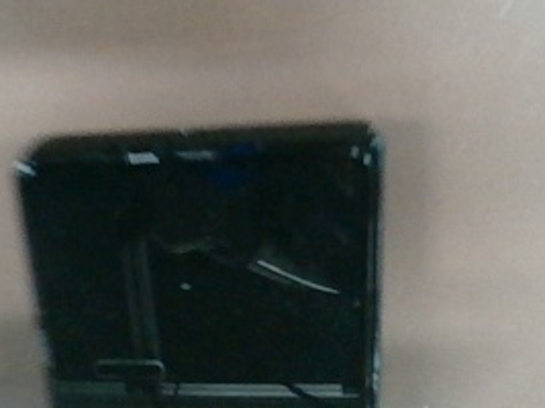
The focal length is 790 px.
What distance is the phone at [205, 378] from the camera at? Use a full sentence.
The scene depth at the phone at [205, 378] is 15.5 centimeters.
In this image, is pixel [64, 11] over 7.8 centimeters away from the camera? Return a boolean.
True
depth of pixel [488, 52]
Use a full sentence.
Along the camera's viewing axis, pixel [488, 52] is 14.9 centimeters out.
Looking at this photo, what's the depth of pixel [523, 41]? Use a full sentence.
Pixel [523, 41] has a depth from the camera of 14.8 centimeters.
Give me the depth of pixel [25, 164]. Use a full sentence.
Judging by eye, pixel [25, 164] is 13.9 centimeters from the camera.
